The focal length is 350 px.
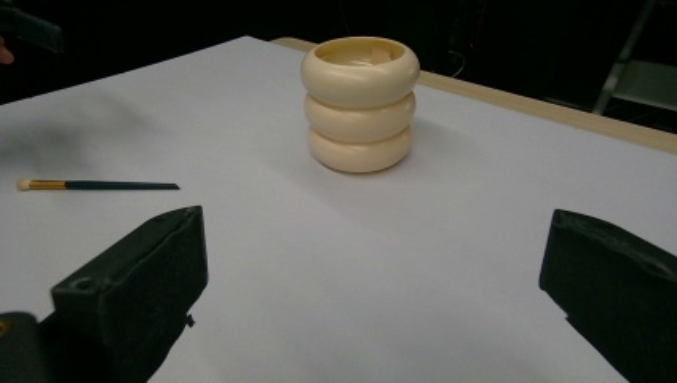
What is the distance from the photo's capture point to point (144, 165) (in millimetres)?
351

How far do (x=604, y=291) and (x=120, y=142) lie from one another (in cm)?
44.3

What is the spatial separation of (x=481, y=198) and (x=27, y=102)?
1.945 feet

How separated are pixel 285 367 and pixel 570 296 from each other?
15.9 cm

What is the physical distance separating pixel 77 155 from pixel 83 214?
11.2 centimetres

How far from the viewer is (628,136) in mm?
396

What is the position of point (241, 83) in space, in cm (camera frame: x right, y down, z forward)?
(-14.2, -15.9, 50.9)

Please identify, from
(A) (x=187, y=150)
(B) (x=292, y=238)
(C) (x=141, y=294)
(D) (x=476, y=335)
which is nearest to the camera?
(C) (x=141, y=294)

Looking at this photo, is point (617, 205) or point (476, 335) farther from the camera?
point (617, 205)

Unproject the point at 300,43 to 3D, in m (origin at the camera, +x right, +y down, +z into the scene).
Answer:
(-0.078, -0.306, 0.716)

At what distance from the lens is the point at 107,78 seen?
54.0 centimetres

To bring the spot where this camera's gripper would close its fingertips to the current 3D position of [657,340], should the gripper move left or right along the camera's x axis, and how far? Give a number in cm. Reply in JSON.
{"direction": "right", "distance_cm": 4.6}

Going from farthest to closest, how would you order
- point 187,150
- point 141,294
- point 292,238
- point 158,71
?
point 158,71 → point 187,150 → point 292,238 → point 141,294

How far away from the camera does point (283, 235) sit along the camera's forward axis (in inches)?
10.61

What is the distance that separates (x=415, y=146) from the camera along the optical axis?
1.182 ft

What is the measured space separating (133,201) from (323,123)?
0.599ft

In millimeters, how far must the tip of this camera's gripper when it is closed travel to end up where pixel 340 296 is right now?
129

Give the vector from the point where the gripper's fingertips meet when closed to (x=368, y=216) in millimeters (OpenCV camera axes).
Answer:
(15, 13, 169)

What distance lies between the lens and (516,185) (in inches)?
11.99

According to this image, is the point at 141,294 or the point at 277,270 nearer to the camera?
the point at 141,294

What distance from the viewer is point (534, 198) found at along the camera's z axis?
291 mm

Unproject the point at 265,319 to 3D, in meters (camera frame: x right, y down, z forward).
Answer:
(-0.045, 0.079, 0.214)

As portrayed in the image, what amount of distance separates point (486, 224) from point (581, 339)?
9.7cm

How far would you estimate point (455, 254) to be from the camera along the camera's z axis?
0.25 meters

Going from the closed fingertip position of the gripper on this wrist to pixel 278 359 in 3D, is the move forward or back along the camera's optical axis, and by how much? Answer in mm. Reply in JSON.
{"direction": "forward", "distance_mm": 82}

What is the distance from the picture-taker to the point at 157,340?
2.60 inches

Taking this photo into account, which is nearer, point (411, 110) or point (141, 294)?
point (141, 294)
